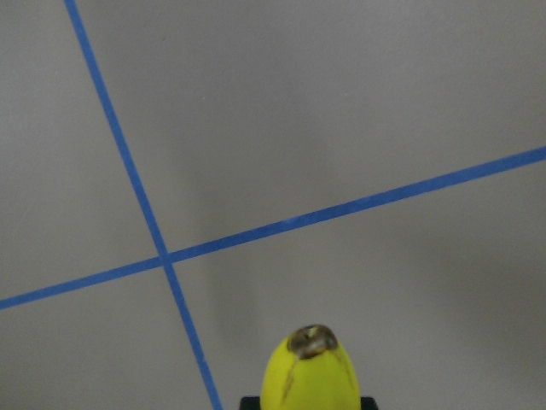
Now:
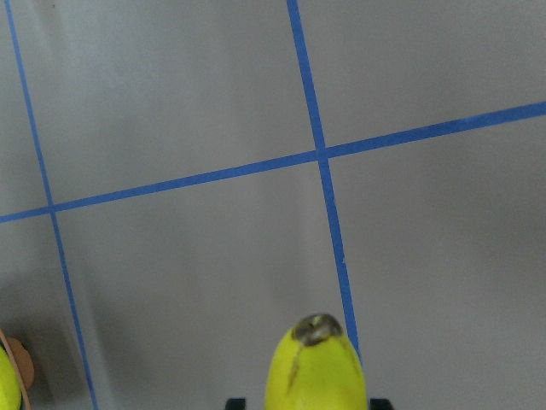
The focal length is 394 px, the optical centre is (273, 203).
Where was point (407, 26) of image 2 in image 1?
[223, 137]
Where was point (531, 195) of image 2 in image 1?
[351, 283]
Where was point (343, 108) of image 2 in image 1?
[178, 215]
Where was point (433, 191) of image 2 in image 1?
[271, 287]
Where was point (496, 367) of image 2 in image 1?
out of view
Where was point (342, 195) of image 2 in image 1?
[191, 297]
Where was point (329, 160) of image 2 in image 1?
[173, 264]
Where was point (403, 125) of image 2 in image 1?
[234, 228]
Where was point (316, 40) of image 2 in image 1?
[142, 151]
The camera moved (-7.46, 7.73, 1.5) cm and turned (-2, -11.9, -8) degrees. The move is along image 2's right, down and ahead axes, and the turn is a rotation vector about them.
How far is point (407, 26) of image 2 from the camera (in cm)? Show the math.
Match in image 1: (223, 137)
Lens distortion: small
With the camera's turn undone = (223, 137) rotated by (2, 11.9, 8) degrees = (316, 122)
Shift in y = 122 - 26 = 96 px
Pixels from centre = 122 - 203 = -81 px
Depth = (focal length · move down - pixels from centre · move ahead) / shift = (394 · 7.73 - (-81) · 1.5) / 96 = (3045.62 - (-121.5)) / 96 = 3167.12 / 96 = 33.0 cm
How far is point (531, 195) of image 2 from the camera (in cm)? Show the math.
Match in image 1: (351, 283)
Lens distortion: small
With the camera's turn undone = (351, 283) rotated by (2, 11.9, 8) degrees = (428, 290)
Shift in x = 428 - 531 = -103 px
Pixels from centre = 428 - 273 = 155 px
Depth = (focal length · move right - pixels from centre · move ahead) / shift = (394 · (-7.46) - 155 · 1.5) / (-103) = (-2939.24 - 232.5) / (-103) = -3171.74 / (-103) = 30.8 cm
